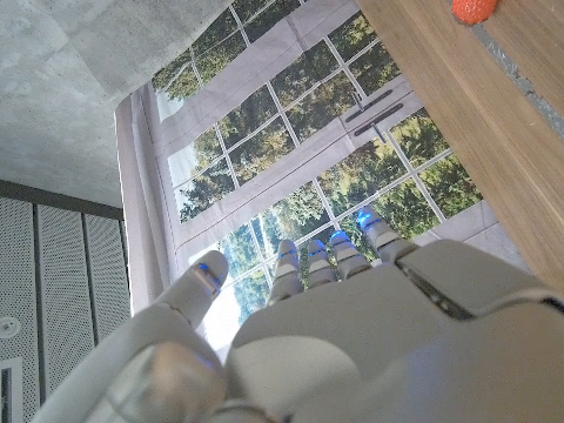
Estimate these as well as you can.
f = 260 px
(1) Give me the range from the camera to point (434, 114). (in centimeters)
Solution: Approx. 53.0 centimeters
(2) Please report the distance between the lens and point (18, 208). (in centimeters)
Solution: Approx. 129.8 centimeters
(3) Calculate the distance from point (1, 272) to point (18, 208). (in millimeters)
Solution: Approx. 287 millimeters
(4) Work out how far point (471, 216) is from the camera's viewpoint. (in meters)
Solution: Approx. 0.479 meters
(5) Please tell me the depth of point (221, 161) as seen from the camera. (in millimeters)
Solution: Approx. 792 millimeters
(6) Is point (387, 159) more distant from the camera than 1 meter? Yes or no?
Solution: No
